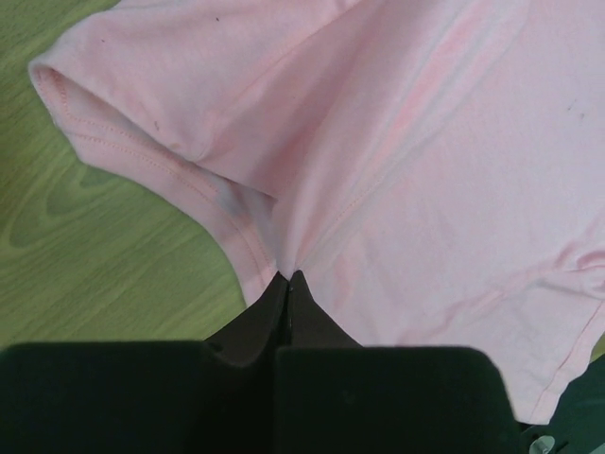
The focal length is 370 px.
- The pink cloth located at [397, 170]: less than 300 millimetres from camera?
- Yes.
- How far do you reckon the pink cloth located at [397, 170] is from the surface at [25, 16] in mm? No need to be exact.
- 197 millimetres.
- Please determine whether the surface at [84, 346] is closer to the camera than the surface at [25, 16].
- Yes.
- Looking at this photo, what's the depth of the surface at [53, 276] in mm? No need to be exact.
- 204 millimetres.
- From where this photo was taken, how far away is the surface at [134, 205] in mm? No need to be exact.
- 201 millimetres.
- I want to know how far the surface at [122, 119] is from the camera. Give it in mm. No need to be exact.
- 184 millimetres.
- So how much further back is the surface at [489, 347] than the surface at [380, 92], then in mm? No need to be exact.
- 125 millimetres.
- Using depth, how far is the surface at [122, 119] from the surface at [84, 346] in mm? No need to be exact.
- 179 millimetres.
